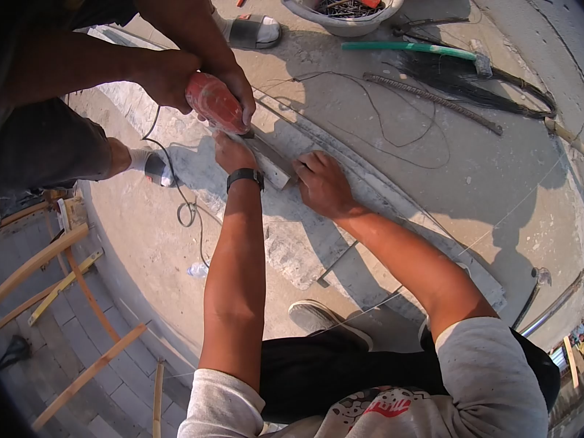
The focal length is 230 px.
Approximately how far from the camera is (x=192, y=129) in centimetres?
53.3

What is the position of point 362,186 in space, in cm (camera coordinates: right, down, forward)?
(14.6, -6.8, 44.9)

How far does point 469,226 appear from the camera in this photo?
419 mm

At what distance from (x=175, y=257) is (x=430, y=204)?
0.858 m

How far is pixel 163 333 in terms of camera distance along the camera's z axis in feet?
3.363

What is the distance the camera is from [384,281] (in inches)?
18.99

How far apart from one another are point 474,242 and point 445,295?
1.074 feet

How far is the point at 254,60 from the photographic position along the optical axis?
483 millimetres

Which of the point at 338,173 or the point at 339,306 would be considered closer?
the point at 338,173

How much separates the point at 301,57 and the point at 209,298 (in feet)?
1.804

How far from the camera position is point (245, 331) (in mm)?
263

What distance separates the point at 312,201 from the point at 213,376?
0.334m

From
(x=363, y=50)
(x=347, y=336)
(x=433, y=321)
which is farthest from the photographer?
(x=347, y=336)

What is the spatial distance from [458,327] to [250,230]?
32.0 cm

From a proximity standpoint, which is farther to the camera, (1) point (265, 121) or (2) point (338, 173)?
(1) point (265, 121)

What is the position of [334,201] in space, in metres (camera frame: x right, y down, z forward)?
(0.078, -0.032, 0.407)

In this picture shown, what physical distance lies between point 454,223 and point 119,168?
85.7 cm

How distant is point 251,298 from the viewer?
0.985 ft

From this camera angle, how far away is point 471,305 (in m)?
0.183

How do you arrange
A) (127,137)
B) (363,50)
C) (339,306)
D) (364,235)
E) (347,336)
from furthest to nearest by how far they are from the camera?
(127,137) > (339,306) > (347,336) > (363,50) > (364,235)

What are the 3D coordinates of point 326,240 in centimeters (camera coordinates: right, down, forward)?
(7.5, 4.7, 49.3)

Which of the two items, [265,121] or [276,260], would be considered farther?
[276,260]

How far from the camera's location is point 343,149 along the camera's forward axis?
18.49 inches
